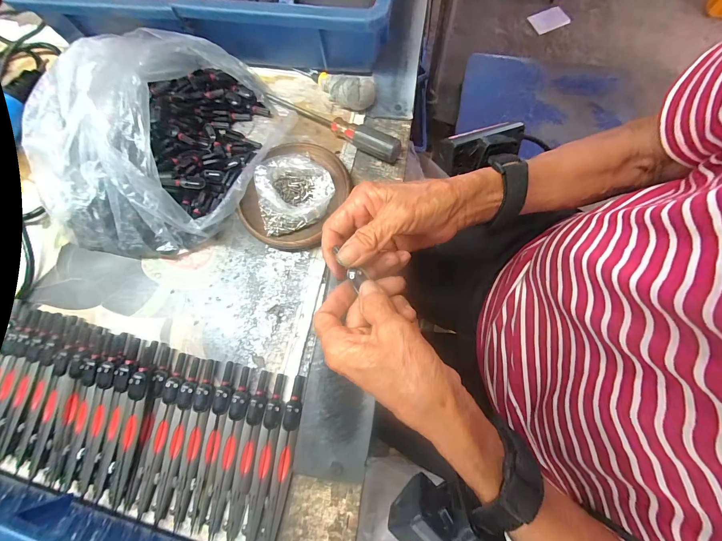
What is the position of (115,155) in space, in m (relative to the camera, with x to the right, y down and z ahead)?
(-0.199, -0.093, 0.258)

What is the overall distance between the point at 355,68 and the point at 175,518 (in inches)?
18.69

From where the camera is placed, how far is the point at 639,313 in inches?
7.77

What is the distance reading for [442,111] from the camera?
100.0 cm

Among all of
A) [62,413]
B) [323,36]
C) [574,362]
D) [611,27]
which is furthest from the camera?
[611,27]

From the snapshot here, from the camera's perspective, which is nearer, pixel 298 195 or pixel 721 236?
pixel 721 236

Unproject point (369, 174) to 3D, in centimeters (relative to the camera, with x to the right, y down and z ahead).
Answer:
(0.9, -10.3, 34.3)

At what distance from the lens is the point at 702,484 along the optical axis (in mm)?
162

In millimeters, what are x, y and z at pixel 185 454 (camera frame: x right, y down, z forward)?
(-148, 156, 269)

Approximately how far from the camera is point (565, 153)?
0.279 meters

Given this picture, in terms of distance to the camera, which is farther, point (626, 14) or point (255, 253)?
point (626, 14)

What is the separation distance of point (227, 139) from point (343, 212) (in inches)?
7.97

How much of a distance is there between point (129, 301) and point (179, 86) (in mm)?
239

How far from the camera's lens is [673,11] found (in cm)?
109.0

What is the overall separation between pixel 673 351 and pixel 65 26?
25.50 inches

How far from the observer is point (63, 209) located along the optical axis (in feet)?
0.993

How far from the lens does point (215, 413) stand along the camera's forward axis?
0.900 ft

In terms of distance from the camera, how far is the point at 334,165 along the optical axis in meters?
0.330

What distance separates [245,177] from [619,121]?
1.077 metres

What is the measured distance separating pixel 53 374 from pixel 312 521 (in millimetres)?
258

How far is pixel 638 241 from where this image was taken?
8.53 inches

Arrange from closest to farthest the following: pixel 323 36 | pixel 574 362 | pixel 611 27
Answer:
pixel 574 362 → pixel 323 36 → pixel 611 27

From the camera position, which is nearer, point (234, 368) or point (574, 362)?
point (574, 362)
